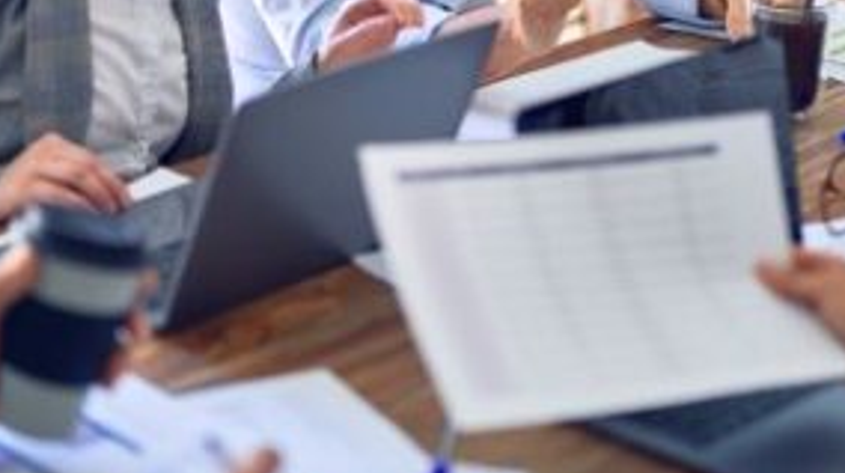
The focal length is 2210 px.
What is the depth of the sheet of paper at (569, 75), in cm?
199.1
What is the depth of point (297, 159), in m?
1.541
